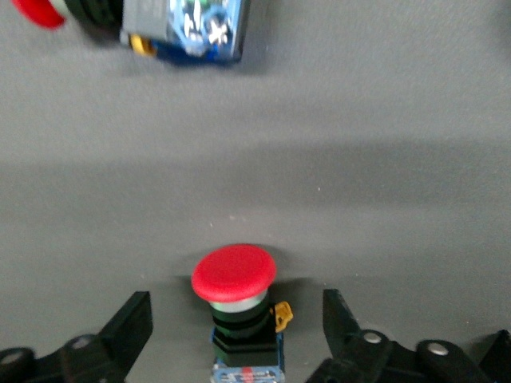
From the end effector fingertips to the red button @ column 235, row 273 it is 36 mm.
